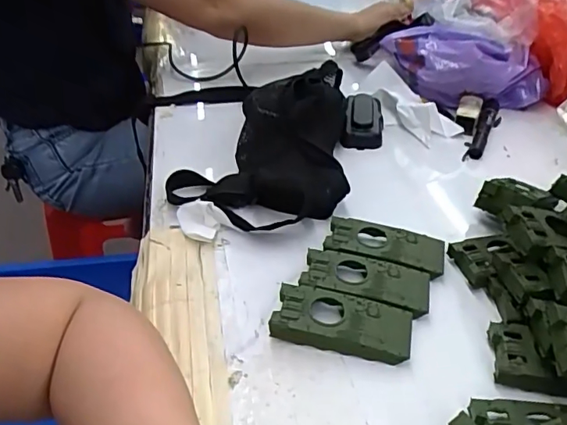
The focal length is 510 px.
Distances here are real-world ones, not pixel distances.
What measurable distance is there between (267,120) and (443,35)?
0.882 feet

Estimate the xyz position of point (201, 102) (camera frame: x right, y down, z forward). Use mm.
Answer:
(-115, -155, 719)

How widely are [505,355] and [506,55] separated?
43.5 cm

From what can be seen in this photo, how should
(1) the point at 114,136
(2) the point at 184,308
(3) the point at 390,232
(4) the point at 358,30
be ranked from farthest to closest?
(1) the point at 114,136
(4) the point at 358,30
(3) the point at 390,232
(2) the point at 184,308

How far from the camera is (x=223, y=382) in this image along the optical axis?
14.35 inches

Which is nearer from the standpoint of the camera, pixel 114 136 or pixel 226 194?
pixel 226 194

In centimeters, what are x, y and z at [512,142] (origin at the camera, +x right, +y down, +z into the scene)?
(29.3, -8.9, 65.3)

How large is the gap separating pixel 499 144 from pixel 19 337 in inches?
22.04

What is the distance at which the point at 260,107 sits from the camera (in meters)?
0.59

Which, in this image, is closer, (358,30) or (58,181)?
(358,30)

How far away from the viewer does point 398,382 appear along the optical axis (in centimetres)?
37.1

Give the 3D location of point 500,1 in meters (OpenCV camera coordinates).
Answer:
(0.292, -0.285, 0.688)

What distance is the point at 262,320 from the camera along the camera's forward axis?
404 mm

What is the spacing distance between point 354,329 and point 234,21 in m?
0.47

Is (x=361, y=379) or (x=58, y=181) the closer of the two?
(x=361, y=379)

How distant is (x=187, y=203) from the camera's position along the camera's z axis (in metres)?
0.51

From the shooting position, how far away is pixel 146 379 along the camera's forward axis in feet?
0.92

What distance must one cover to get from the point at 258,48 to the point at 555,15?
1.331ft

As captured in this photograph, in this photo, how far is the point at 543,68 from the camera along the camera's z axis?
70.2cm

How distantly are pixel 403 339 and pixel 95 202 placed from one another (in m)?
0.71

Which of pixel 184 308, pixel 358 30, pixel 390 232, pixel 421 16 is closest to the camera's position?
pixel 184 308

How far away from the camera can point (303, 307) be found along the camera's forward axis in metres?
0.40

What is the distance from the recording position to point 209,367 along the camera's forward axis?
0.37 metres
